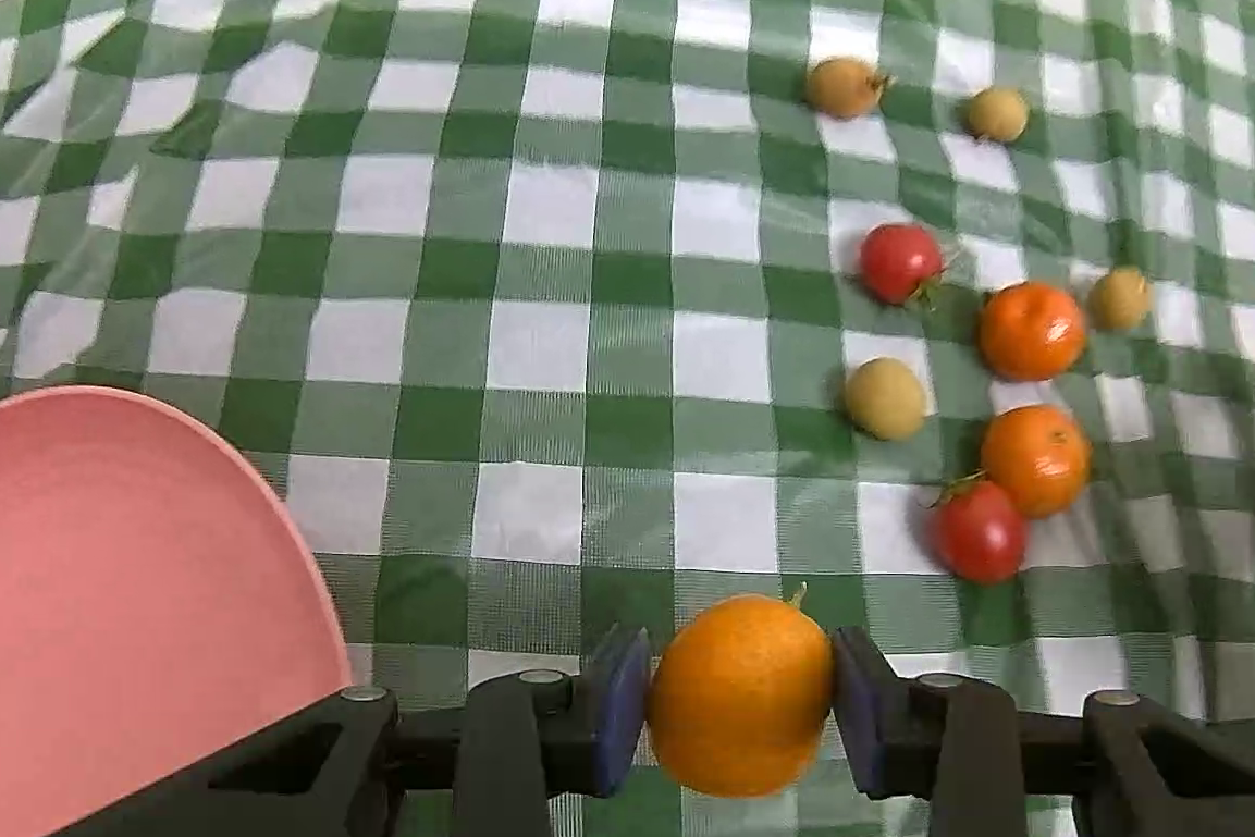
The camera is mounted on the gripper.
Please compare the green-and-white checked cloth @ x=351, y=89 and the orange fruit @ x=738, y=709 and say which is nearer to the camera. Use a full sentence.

Between the green-and-white checked cloth @ x=351, y=89 and the orange fruit @ x=738, y=709, the one closer to the camera is the orange fruit.

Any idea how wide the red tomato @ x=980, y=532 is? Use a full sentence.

The red tomato @ x=980, y=532 has a width of 2.9 centimetres.

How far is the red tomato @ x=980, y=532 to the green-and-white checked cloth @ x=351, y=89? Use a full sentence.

The red tomato @ x=980, y=532 and the green-and-white checked cloth @ x=351, y=89 are 28.4 centimetres apart.

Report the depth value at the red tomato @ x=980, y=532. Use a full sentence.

The depth of the red tomato @ x=980, y=532 is 24.5 centimetres.

